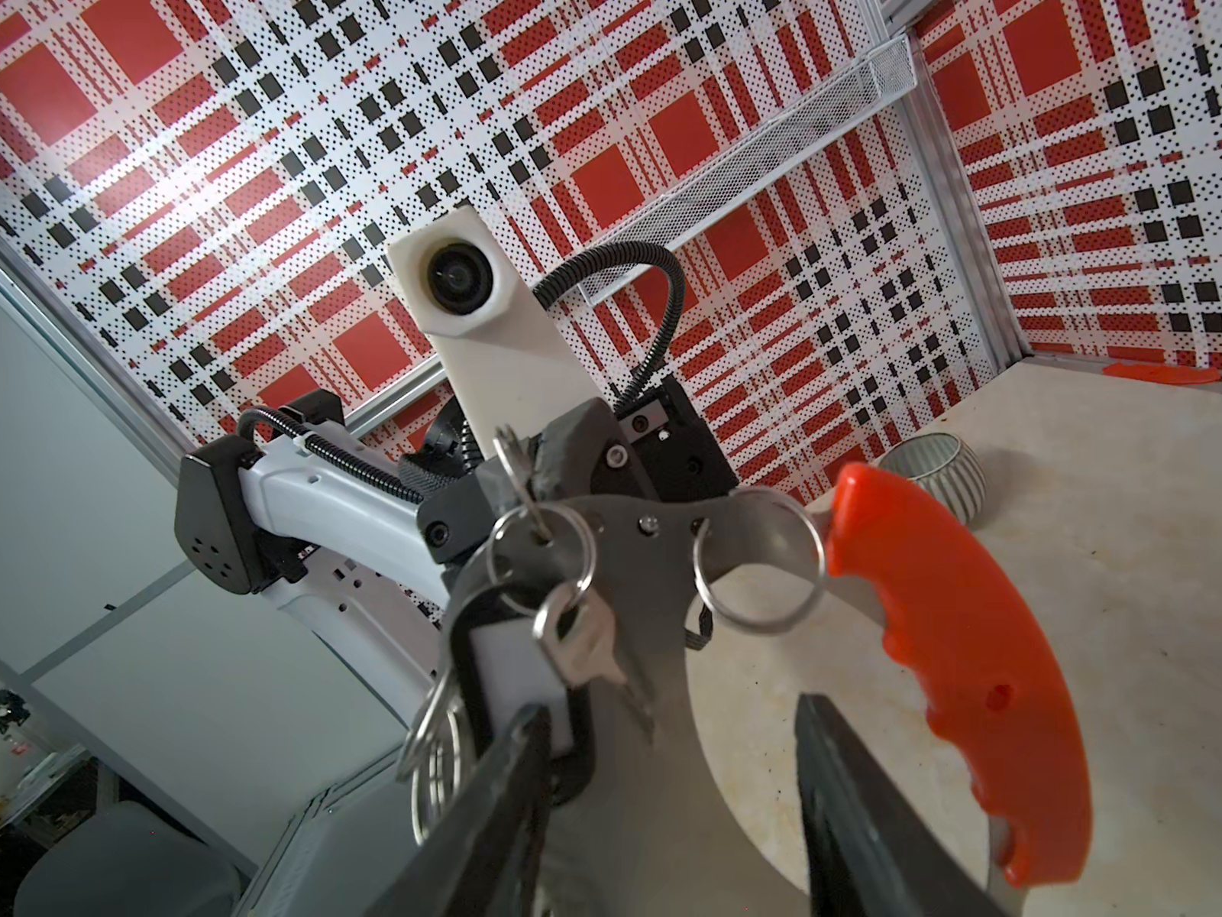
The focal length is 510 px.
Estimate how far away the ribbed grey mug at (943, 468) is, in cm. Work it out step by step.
Real size ≈ 9.7 cm
Edge pixels: (904, 441), (984, 496)
Size in pixels = √((984 - 904)² + (496 - 441)²) = 97 px
Distance = focal length · real size / size in pixels = 510 · 9.7 / 97 = 51.0 cm
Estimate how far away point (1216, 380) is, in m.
0.526
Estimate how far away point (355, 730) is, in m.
0.811
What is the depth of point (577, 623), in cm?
8.6
